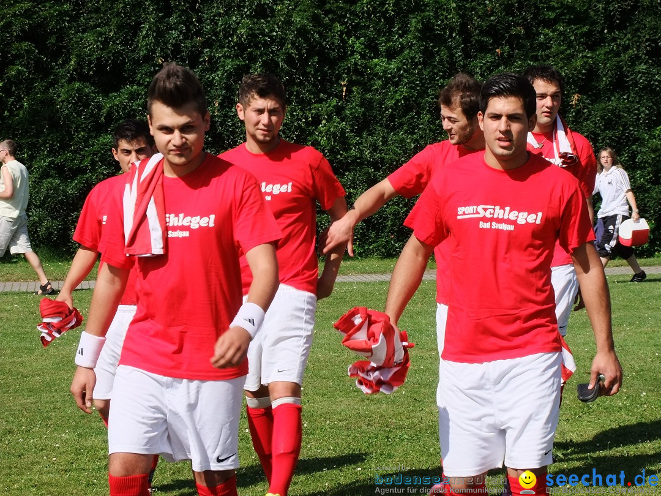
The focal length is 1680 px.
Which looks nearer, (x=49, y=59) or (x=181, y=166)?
(x=181, y=166)

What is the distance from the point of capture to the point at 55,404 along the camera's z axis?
609 inches

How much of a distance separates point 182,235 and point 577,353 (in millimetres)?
11986

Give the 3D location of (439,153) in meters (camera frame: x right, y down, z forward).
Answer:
(0.70, -0.61, 10.80)

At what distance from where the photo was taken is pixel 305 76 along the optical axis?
123 ft

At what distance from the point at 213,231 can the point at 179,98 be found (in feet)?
2.01

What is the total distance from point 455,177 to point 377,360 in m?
1.02

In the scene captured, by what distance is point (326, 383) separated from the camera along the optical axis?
16.7 meters

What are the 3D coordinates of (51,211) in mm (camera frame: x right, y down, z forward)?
(-6043, -788, 36312)

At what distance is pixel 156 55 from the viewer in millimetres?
37156

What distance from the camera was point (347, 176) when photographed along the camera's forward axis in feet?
121

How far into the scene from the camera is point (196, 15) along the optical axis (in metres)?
37.8

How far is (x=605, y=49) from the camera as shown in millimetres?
39062

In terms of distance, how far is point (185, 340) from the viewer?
7.52 meters

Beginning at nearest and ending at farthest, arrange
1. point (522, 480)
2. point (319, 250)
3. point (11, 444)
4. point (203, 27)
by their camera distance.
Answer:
point (522, 480), point (319, 250), point (11, 444), point (203, 27)

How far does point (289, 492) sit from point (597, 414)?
14.1 feet

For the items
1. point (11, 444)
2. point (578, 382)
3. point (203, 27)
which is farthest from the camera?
point (203, 27)

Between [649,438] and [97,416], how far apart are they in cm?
488

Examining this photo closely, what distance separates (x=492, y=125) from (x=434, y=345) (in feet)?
40.2

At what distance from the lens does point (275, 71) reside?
1465 inches

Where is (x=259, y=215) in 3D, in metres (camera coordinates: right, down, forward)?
(-0.32, -0.14, 7.48)

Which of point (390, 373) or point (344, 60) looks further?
point (344, 60)

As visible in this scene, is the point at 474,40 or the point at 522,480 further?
the point at 474,40
